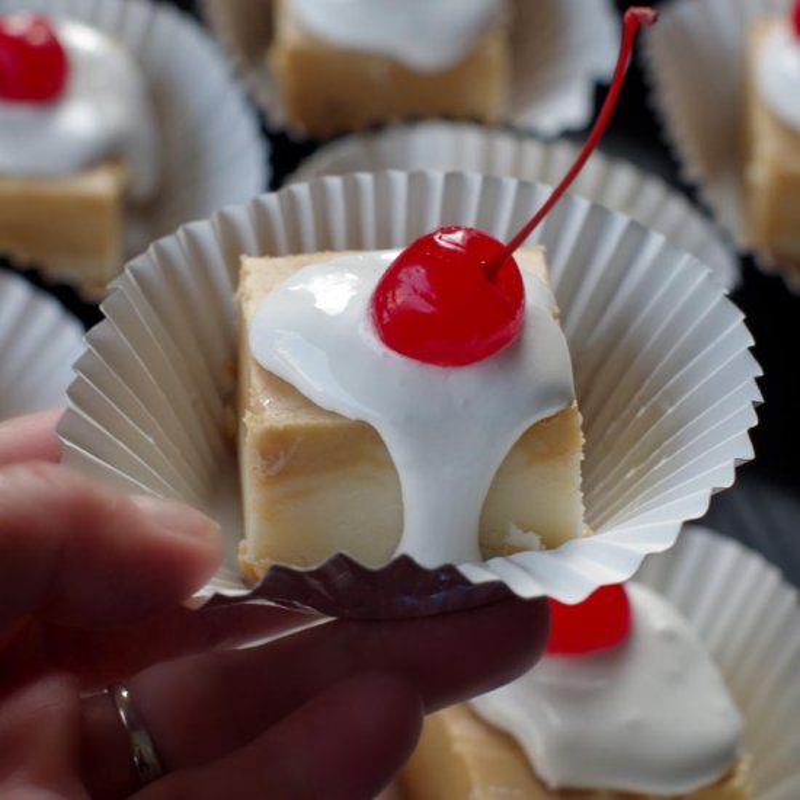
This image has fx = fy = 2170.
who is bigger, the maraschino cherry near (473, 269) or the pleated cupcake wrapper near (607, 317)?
the pleated cupcake wrapper
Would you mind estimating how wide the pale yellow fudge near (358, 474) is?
41 millimeters
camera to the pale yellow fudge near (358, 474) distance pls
254 millimeters
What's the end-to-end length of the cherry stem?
35 millimeters
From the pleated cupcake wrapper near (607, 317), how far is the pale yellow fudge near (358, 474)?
43 millimeters
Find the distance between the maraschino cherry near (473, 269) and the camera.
244 millimeters
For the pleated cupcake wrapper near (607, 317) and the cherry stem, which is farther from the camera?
the pleated cupcake wrapper
